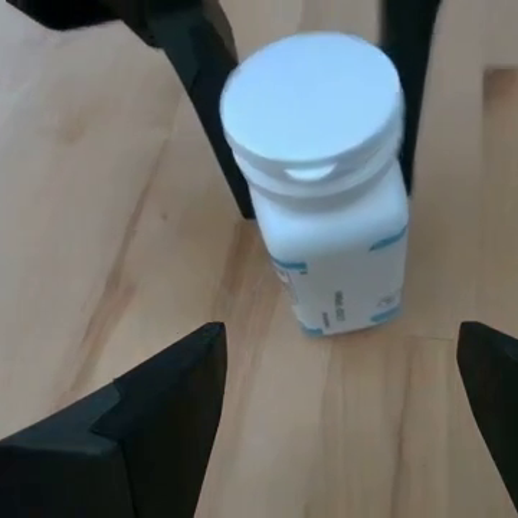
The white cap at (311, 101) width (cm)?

That'd be about 3.7 centimetres.

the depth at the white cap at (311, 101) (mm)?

Roughly 98 millimetres from the viewpoint.

